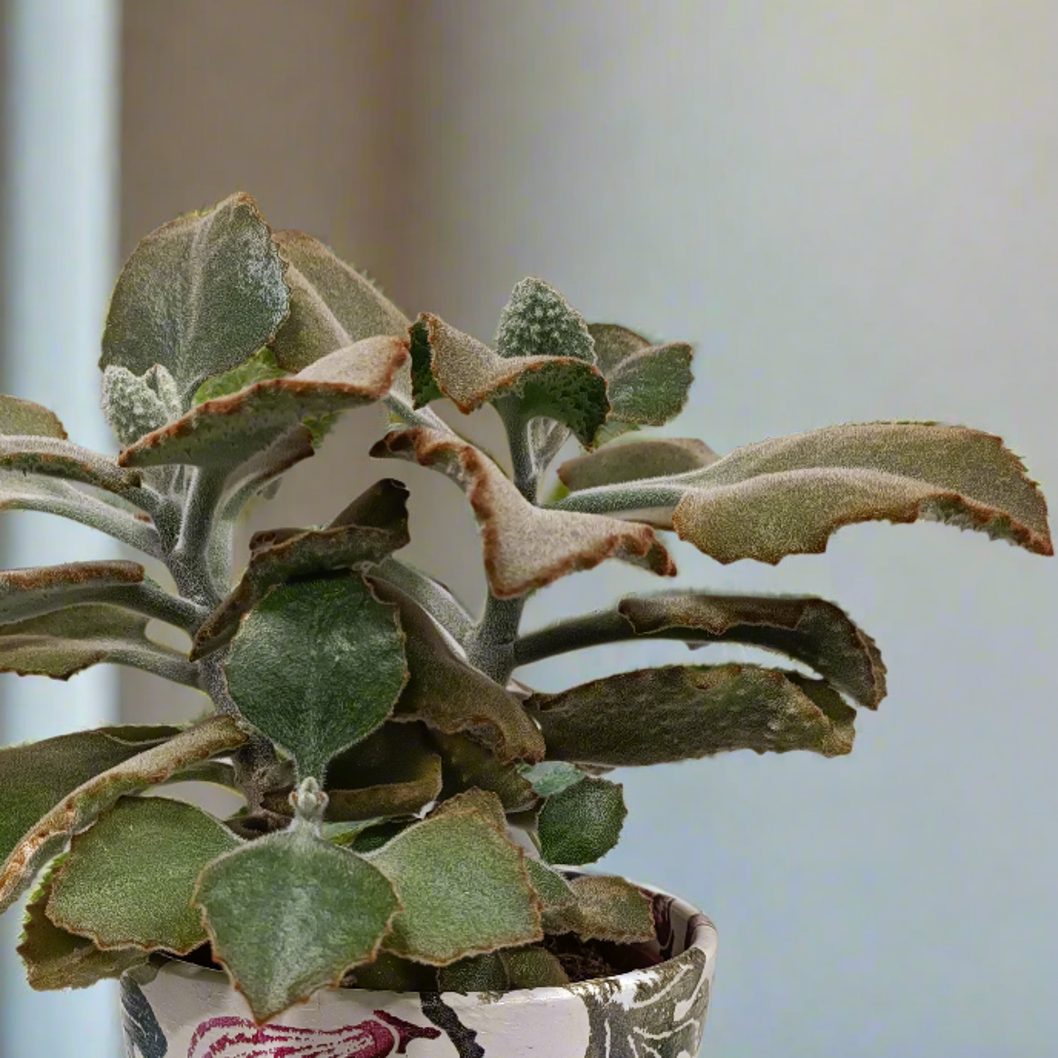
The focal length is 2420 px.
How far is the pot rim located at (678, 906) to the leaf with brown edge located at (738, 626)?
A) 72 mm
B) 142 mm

A

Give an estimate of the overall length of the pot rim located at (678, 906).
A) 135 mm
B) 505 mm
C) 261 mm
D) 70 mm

A

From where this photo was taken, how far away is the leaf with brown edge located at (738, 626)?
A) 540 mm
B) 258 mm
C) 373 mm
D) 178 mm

A

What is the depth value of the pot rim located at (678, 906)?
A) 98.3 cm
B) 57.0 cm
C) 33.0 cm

B

